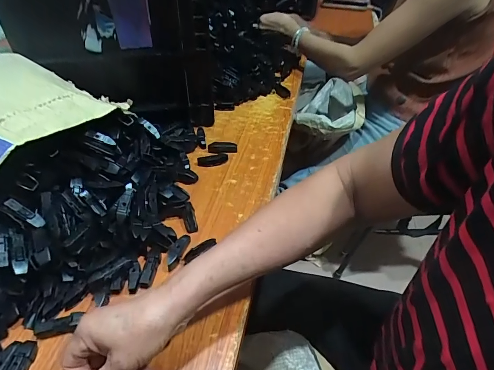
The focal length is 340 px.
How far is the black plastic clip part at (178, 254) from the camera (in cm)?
44.4
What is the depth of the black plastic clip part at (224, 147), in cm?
61.3
